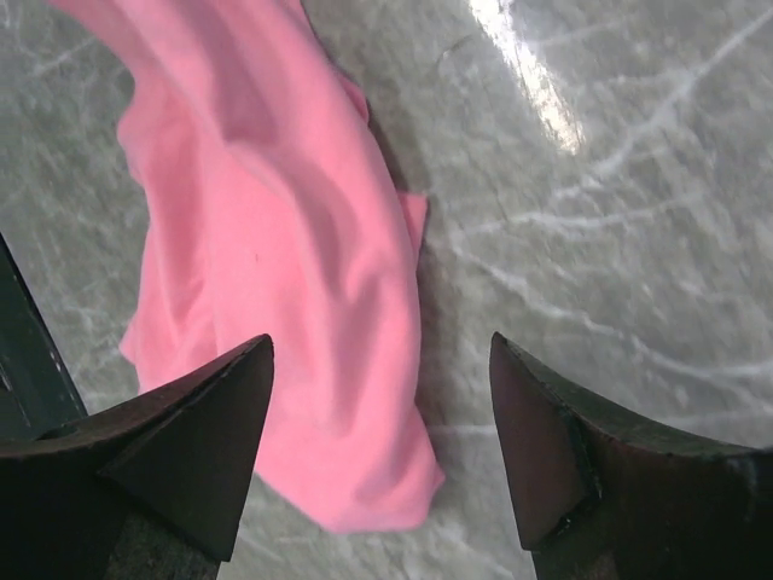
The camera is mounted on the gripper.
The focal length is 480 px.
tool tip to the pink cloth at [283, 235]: 88 mm
